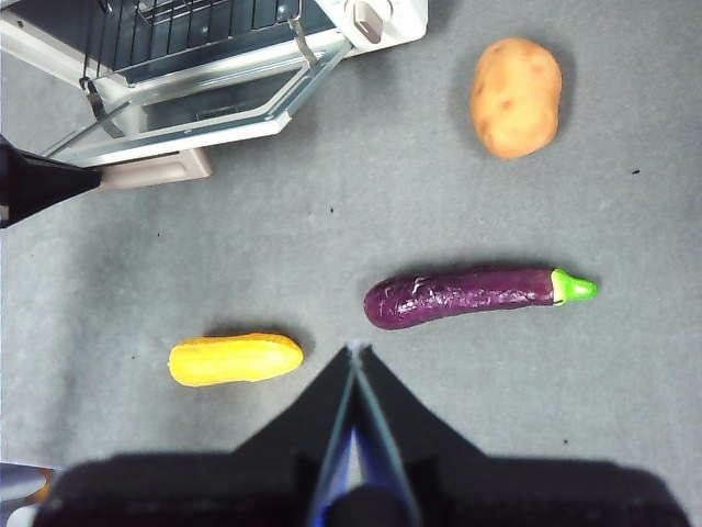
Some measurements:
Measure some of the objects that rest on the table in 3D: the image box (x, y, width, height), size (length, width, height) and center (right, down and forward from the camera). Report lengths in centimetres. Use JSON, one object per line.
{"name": "brown potato", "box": [471, 37, 91, 121], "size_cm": [8.4, 6.0, 5.4], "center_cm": [12.7, -12.0, 37.7]}
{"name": "purple eggplant", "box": [364, 266, 233, 63], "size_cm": [16.3, 3.7, 4.2], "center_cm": [9.3, 2.2, 37.5]}
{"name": "yellow corn cob", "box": [168, 334, 135, 52], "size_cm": [12.0, 4.1, 4.5], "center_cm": [-10.1, 8.7, 45.6]}

